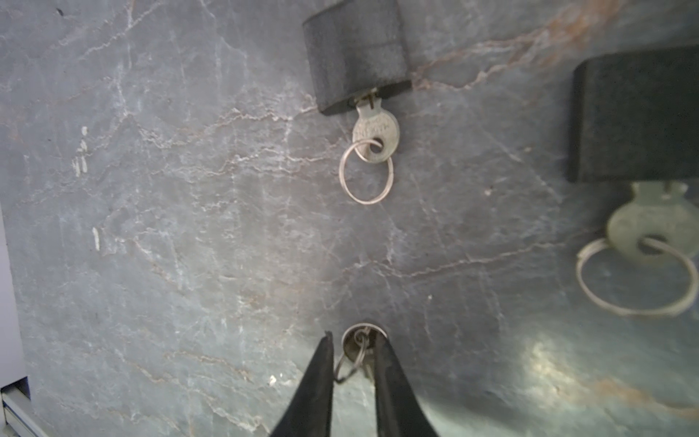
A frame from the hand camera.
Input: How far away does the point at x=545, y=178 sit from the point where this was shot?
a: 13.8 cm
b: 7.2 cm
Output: b
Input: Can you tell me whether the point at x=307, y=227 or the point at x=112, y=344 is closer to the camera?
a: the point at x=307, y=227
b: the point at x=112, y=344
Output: a
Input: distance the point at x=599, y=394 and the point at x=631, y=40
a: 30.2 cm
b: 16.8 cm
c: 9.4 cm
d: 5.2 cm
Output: c
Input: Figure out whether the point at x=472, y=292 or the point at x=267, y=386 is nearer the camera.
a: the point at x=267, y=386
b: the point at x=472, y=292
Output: b
